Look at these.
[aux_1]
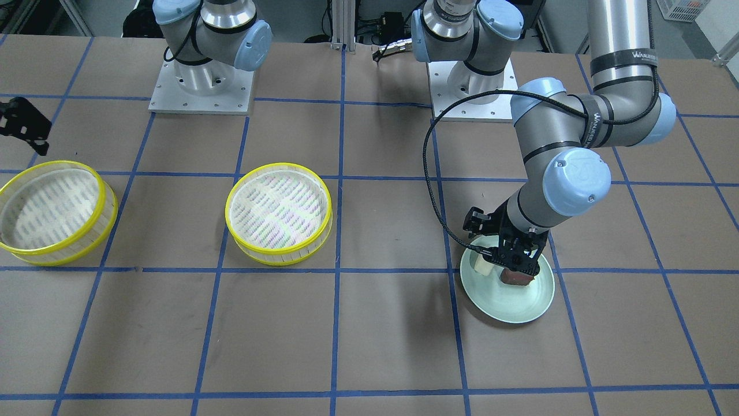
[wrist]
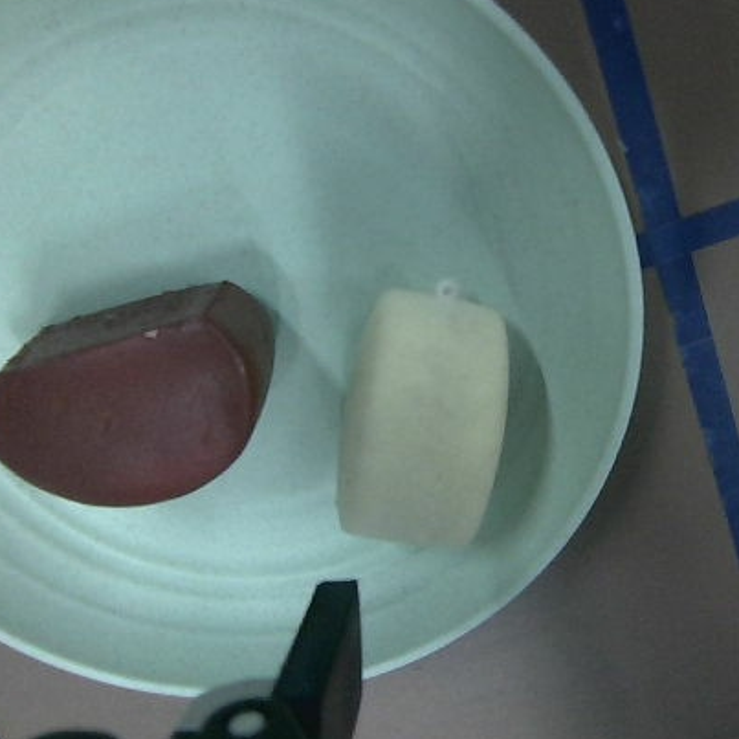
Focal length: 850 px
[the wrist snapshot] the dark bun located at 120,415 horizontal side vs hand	left
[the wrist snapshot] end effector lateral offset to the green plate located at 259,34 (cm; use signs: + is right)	-6
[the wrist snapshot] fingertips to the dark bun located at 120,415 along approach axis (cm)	3
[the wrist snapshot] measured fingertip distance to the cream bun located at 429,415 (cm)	6
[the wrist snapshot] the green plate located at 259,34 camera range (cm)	20
